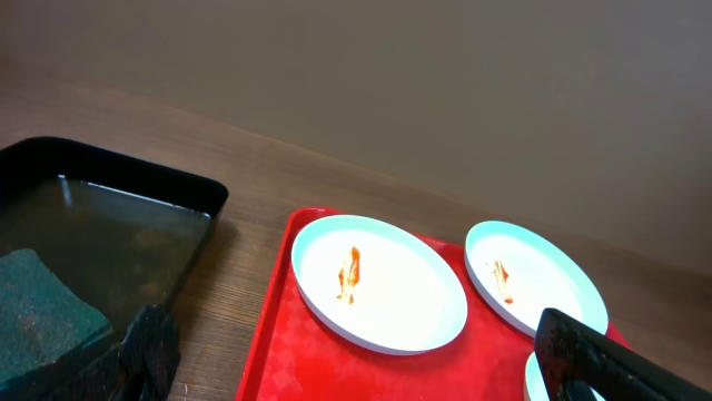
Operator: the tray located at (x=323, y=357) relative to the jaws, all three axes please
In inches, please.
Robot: 1.0 inches left, then 6.4 inches down, then 5.1 inches forward.
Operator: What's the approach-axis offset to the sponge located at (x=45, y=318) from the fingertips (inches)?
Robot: 3.5 inches.
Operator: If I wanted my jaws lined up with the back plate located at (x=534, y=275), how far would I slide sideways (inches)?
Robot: 9.2 inches right.
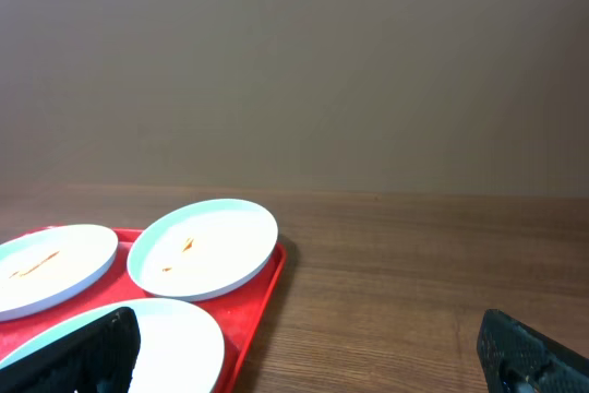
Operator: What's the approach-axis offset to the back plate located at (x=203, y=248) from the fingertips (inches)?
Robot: 12.2 inches.
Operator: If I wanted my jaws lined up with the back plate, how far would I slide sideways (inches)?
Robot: 5.4 inches left.
